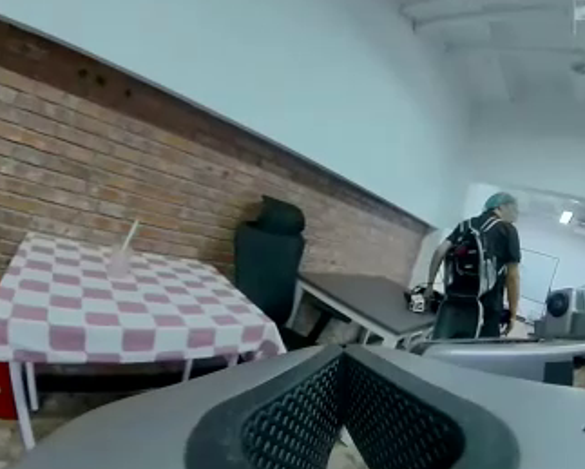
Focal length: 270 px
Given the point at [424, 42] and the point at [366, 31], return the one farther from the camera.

the point at [424, 42]

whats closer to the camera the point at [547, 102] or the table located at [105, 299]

the table located at [105, 299]

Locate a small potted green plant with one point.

can't see any small potted green plant

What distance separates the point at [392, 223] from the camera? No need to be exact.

roughly 238 cm

